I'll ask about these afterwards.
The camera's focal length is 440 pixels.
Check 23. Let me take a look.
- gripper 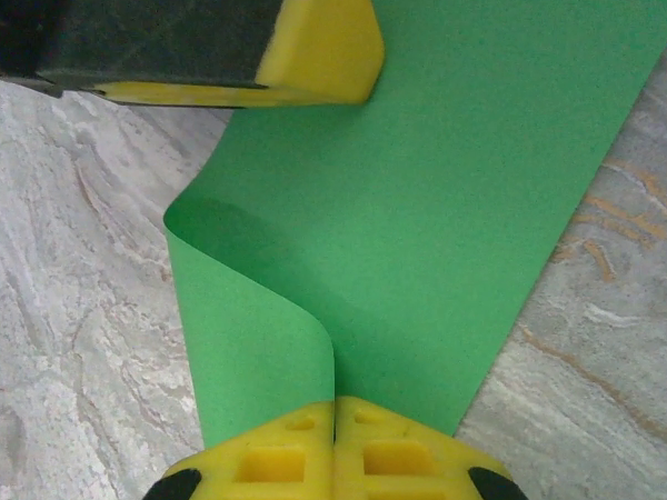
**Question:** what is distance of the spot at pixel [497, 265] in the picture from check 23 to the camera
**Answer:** 92 mm

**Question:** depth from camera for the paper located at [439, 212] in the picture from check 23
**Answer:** 98 mm

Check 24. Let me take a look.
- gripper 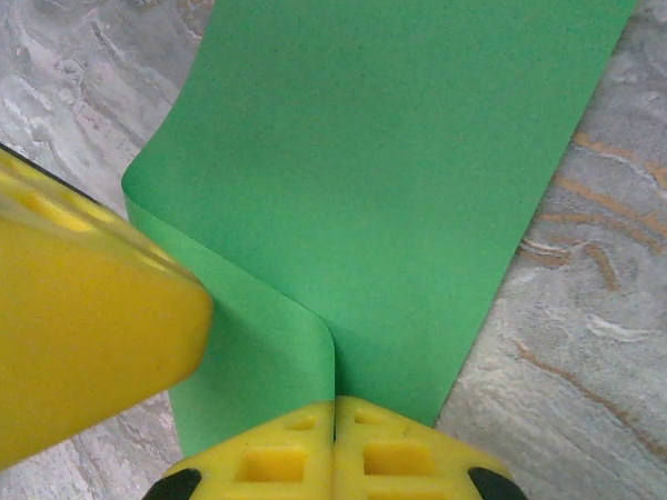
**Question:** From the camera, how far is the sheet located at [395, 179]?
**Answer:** 91 mm

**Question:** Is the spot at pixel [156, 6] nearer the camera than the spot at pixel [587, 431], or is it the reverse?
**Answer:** the spot at pixel [587, 431]

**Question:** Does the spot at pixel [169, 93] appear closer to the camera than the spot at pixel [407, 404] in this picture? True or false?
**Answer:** false

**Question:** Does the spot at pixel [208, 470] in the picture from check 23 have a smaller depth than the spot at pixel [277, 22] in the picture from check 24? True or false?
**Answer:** true

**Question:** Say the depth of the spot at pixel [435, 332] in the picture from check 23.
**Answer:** 96 mm

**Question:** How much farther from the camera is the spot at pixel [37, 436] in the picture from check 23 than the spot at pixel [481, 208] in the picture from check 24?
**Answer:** 78 mm

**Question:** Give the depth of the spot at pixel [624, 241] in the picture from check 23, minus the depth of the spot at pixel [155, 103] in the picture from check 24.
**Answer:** -45 mm

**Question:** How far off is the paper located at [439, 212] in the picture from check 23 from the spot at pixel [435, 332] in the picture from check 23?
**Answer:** 27 mm

